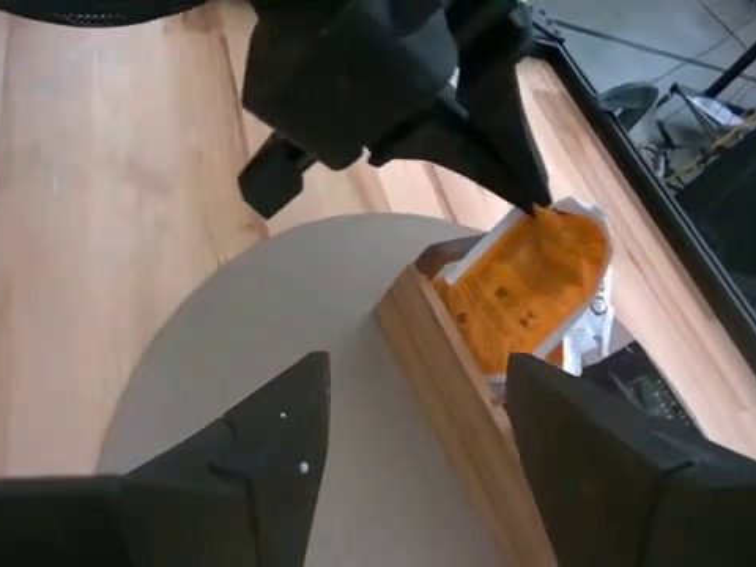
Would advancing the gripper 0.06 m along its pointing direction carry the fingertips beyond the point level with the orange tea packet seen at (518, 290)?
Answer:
no
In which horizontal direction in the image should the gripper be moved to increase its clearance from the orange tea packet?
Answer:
left
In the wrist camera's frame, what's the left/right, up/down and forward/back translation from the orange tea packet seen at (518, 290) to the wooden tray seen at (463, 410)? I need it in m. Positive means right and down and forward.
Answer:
-0.02, +0.06, +0.03
